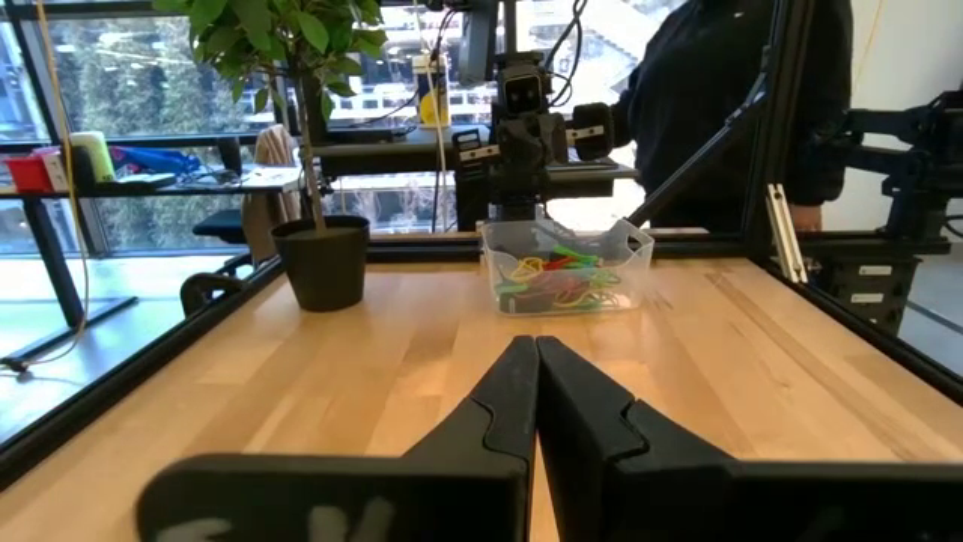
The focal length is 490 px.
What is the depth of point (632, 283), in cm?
57.8
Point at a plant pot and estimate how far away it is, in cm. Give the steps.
Location: (322, 258)
Edges: (286, 269), (365, 259)
Span in pixels = √((365 − 286)² + (269 − 259)²) = 80 px
Actual span ≈ 9.4 cm
Depth = focal length × actual span / span in pixels = 490 × 9.4 / 80 = 57.6 cm
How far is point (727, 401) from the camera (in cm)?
41.1
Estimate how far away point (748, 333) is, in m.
0.52
